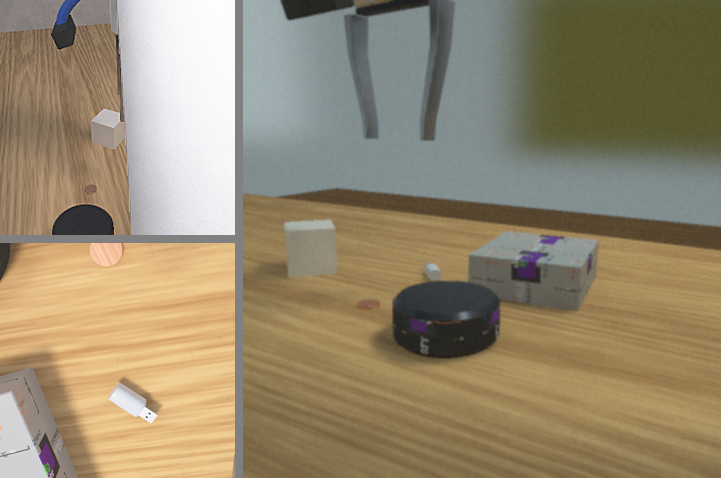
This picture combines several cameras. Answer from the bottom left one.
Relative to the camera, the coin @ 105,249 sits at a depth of 241 millimeters.
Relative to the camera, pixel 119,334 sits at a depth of 262 millimeters.
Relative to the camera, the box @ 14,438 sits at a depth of 246 millimeters.
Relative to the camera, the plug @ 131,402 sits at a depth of 265 millimeters.
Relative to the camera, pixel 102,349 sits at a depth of 266 millimeters.
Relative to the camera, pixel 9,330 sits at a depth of 268 millimeters.
